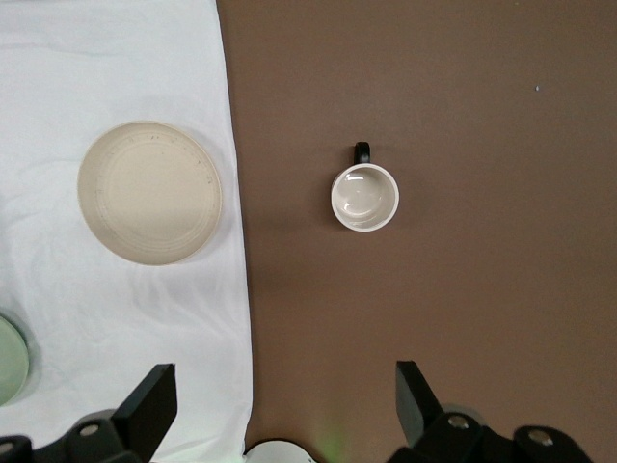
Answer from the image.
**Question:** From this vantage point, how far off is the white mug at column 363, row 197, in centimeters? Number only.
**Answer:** 60

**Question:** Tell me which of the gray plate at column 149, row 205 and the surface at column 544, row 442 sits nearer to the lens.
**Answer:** surface at column 544, row 442

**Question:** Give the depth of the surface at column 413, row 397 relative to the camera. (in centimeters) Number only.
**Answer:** 12

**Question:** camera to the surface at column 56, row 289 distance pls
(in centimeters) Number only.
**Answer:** 64

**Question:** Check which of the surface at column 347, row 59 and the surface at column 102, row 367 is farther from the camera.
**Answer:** surface at column 102, row 367

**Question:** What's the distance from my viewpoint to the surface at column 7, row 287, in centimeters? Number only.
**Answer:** 64

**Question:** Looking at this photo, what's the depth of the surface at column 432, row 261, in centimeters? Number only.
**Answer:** 63

